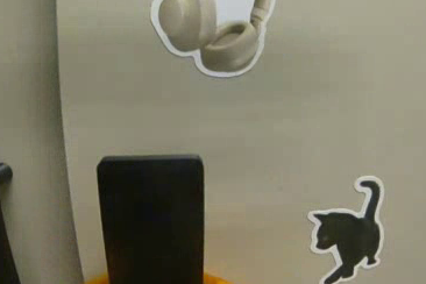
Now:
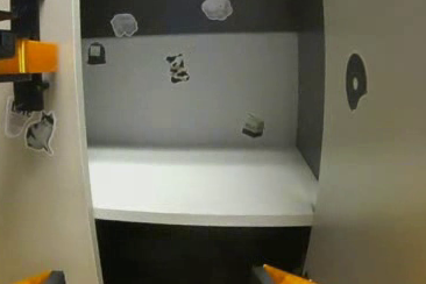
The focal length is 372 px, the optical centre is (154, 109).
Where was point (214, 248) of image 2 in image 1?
out of view
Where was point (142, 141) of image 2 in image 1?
hidden
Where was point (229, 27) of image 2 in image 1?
hidden
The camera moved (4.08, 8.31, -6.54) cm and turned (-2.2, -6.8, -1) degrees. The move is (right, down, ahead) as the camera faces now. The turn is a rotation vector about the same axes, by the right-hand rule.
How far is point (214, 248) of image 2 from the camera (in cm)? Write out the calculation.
In image 1: out of view, so can't triangulate
Depth by eye ≈ 57.4 cm
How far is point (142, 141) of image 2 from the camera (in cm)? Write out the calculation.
In image 1: hidden, so can't triangulate
Depth by eye ≈ 65.2 cm
